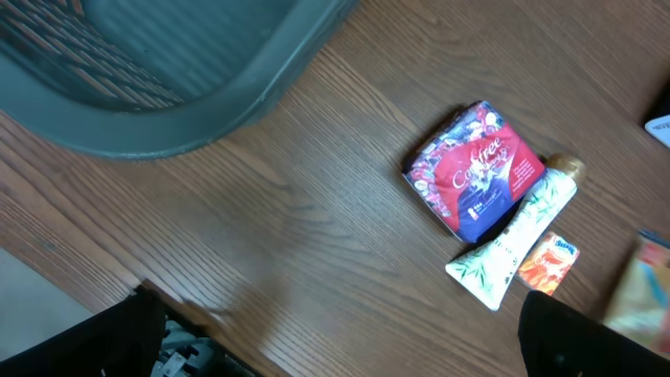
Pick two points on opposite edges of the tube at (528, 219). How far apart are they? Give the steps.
True size ≈ 21.1 cm
Endpoints: (469, 290), (578, 160)
Size in pixels = √((578 - 469)² + (290 - 160)²) = 170 px
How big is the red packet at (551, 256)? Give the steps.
True size ≈ 7.5 cm
Endpoints: (530, 287), (564, 239)
Size in pixels = √((564 - 530)² + (287 - 239)²) = 59 px
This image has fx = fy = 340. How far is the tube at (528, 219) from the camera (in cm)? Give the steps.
Depth = focal length × true size / size in pixels = 340 × 21.1 / 170 = 42.2 cm
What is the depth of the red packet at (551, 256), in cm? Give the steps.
Depth = focal length × true size / size in pixels = 340 × 7.5 / 59 = 43.2 cm
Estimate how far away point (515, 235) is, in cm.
40.2
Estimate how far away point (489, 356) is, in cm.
45.6
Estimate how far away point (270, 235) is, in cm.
41.9
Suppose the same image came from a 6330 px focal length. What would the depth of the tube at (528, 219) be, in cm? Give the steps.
Depth = focal length × true size / size in pixels = 6330 × 21.1 / 170 = 785.7 cm
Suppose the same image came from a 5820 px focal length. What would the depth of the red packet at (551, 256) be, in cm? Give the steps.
Depth = focal length × true size / size in pixels = 5820 × 7.5 / 59 = 739.8 cm
